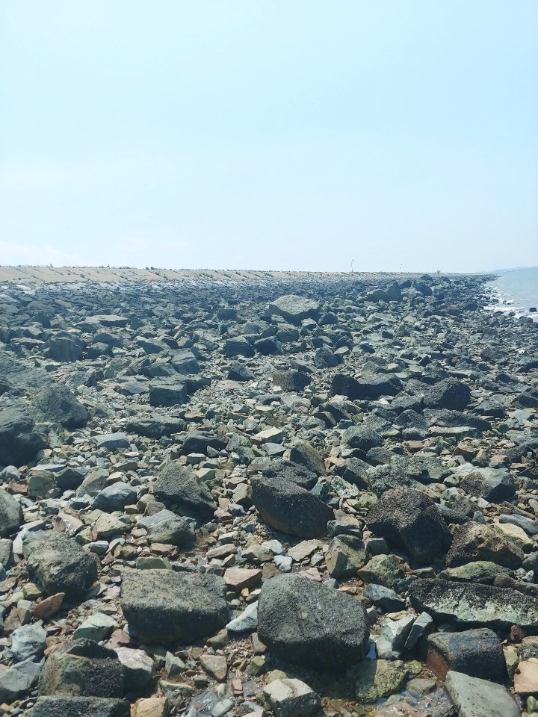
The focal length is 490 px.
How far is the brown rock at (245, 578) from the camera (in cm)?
425.0
